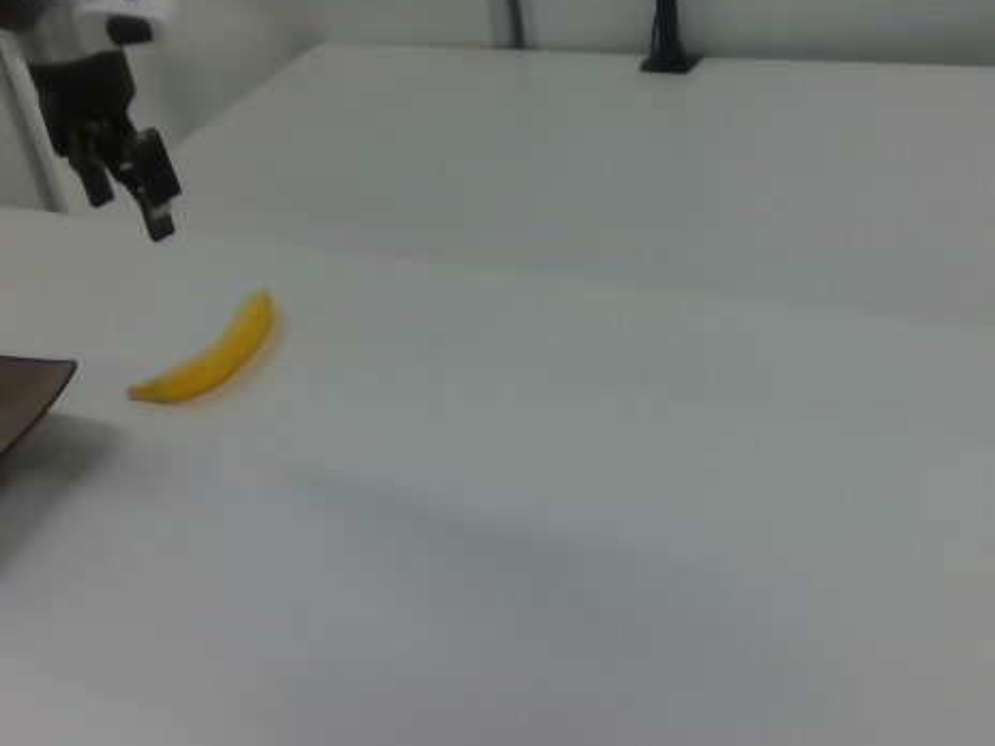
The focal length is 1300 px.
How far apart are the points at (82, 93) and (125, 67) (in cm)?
4.4
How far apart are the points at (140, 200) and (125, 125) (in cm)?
6.1
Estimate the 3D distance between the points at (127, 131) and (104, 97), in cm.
3.3
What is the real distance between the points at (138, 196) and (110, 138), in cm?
5.1
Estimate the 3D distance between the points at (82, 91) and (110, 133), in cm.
4.2
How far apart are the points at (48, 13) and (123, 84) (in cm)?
8.8
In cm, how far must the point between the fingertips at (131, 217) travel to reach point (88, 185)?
4.9
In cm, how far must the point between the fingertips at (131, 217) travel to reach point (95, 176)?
5.1
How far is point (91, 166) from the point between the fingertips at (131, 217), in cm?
5.8
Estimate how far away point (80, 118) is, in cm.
102.3
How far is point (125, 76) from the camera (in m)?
1.034
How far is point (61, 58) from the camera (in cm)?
98.4
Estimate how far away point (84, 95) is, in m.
1.011
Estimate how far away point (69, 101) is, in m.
1.014
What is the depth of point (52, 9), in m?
0.960
